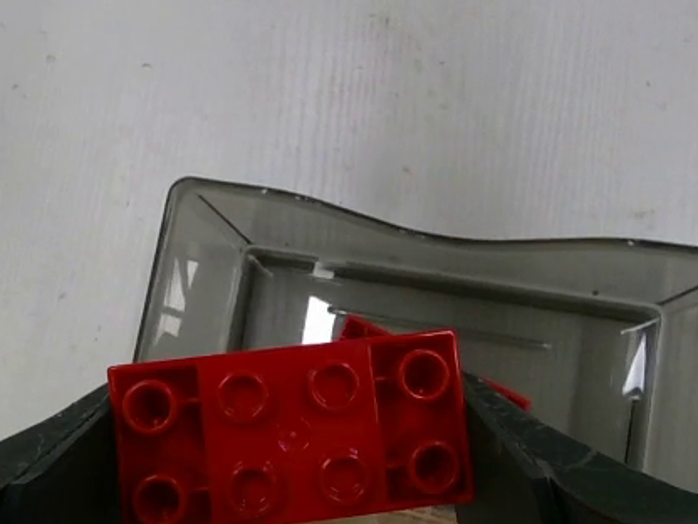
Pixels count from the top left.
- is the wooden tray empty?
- it's see-through grey plastic, not wooden, and it's not empty.
- Could you check which is nearer to the camera, the spot at x=10, y=486 or the spot at x=509, y=321? Answer in a sentence.
- The spot at x=10, y=486 is closer.
- what is distance of the red lego at x=291, y=432 to the camera
Tell me briefly.
- 11.5 cm, roughly.
- Tell me how far into the scene the dark grey tray at x=697, y=340 sits, measured from the camera. Answer in a sentence.
- The depth is 20.1 cm.
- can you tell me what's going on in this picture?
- a gripper with black fingers is holding a red toy brick close to the camera. behind it is a see-through grey tray with something else red inside, all on a pale, scuffed surface.
- So how far away from us is the spot at x=645, y=328 in this picture? Answer in a sentence.
- That's 22.5 cm.
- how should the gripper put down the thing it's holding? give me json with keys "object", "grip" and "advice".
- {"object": "toy brick", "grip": "keep a steady hold on both ends", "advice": "lower it gently onto a clear, flat spot before opening the fingers"}
